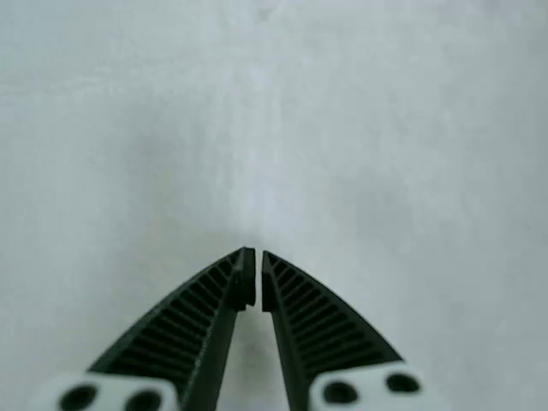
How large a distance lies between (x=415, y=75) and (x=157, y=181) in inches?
4.60

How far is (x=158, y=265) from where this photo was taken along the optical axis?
0.545 ft

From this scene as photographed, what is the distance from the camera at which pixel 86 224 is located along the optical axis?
18.3cm

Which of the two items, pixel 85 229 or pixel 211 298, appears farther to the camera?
pixel 85 229

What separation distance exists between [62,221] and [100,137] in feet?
0.15

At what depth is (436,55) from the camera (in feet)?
0.48

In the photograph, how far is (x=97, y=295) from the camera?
0.17 metres

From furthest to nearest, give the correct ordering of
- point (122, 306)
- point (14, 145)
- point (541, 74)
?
point (14, 145) → point (122, 306) → point (541, 74)

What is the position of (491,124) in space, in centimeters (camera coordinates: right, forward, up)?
(7.6, 13.6, 2.8)

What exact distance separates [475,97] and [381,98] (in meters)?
0.03

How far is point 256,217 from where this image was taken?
157mm

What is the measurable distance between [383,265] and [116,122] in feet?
0.46

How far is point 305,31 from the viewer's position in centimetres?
16.6

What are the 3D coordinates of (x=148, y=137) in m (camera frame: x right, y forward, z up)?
(-0.059, 0.181, 0.032)

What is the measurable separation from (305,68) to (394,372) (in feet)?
0.41

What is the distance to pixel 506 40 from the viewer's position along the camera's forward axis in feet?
0.46

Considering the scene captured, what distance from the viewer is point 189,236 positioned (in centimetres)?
16.4

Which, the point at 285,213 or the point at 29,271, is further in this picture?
the point at 29,271

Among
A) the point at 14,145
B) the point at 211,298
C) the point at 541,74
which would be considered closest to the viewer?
the point at 211,298

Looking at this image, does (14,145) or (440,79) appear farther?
(14,145)

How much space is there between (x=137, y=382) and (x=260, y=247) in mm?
86

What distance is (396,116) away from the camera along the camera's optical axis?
147 mm

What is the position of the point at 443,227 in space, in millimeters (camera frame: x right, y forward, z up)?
(59, 134, -8)
